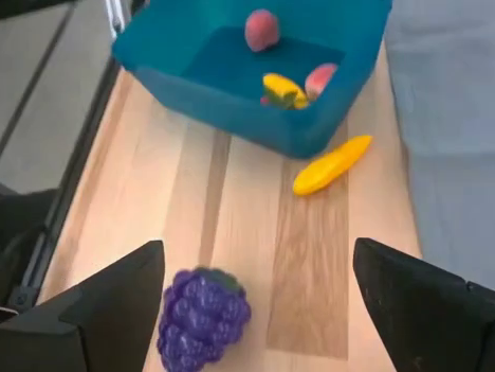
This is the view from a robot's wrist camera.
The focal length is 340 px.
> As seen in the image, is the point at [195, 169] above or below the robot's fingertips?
above
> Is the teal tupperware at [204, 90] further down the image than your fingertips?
no
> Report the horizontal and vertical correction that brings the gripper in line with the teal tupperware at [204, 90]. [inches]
left: 1.0 inches, then up: 1.5 inches
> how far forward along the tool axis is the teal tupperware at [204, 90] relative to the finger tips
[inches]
5.4 inches
